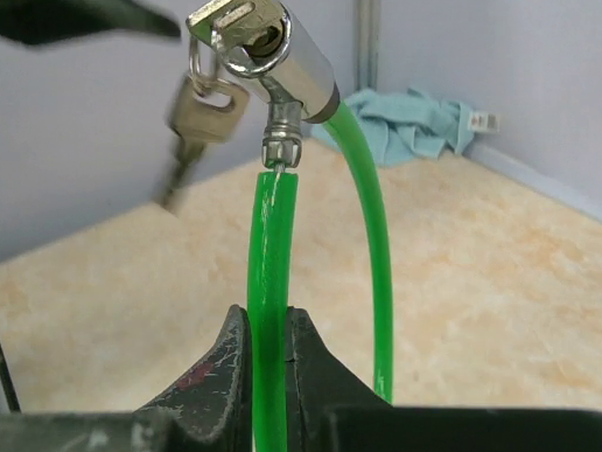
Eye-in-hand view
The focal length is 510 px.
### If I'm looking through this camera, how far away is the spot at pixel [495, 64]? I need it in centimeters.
Approximately 75.9 centimeters

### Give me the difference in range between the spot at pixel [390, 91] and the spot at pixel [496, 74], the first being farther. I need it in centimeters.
Approximately 20.0 centimeters

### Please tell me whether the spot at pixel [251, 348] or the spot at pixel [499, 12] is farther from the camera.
The spot at pixel [499, 12]

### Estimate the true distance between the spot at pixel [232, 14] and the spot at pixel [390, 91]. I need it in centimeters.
Approximately 88.9 centimeters

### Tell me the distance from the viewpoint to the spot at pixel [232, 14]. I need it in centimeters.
Approximately 11.8 centimeters

